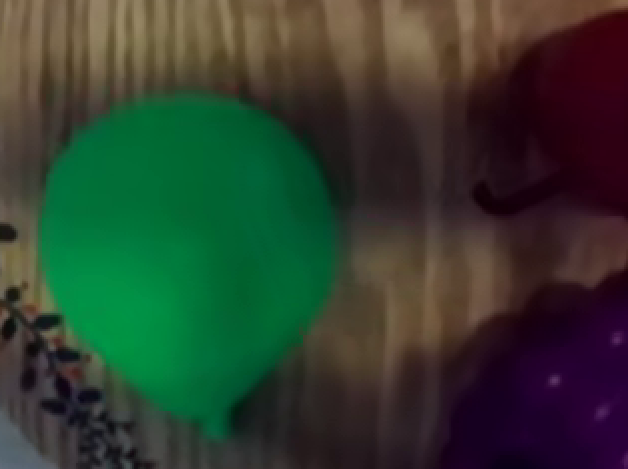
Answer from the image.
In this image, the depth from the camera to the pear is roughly sixteen centimetres.
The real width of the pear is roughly seven centimetres.
